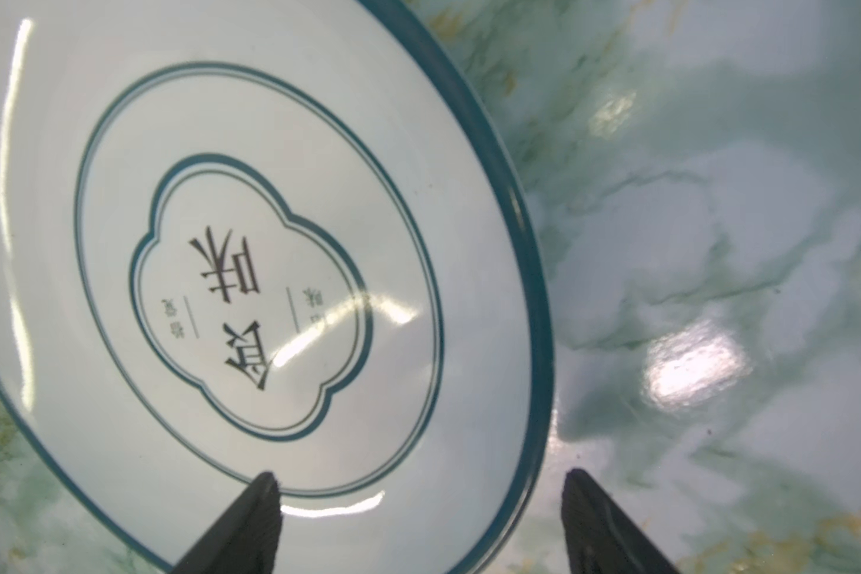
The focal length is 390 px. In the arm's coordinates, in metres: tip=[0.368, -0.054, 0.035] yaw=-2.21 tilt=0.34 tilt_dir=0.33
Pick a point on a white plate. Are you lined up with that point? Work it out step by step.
White plate: at (240, 260)
Spot straight below the gripper: (424, 465)
Error right in the picture ≈ -0.052 m
Error up in the picture ≈ 0.048 m
Picture right, in the arm's axes = (cos(yaw), sin(yaw)) = (cos(-2.21), sin(-2.21)) = (-0.597, -0.803)
Picture up, in the arm's axes = (-sin(yaw), cos(yaw)) = (0.803, -0.597)
Move = error right × picture right + error up × picture up = -0.052 × (-0.597, -0.803) + 0.048 × (0.803, -0.597) = (0.070, 0.013) m
Target = tip + move = (0.368, -0.054) + (0.070, 0.013) = (0.438, -0.041) m
Distance to move = √(0.070² + 0.013²) = 0.071 m
Lined up (within 0.02 m)? 0.071 ≥ 0.02, so no
